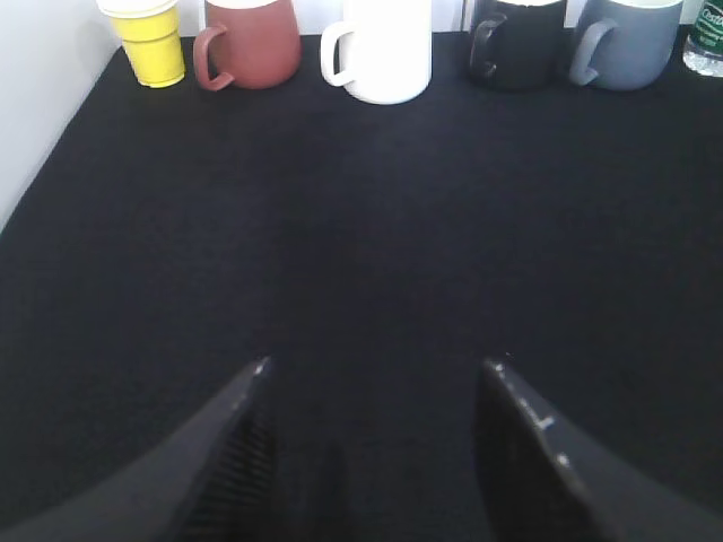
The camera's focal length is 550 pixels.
The estimated depth of point column 409, row 500 from the camera is 0.27 meters.
In this image, the depth of point column 672, row 311 is roughly 0.35 meters.
The depth of point column 694, row 242 is 0.39 meters.
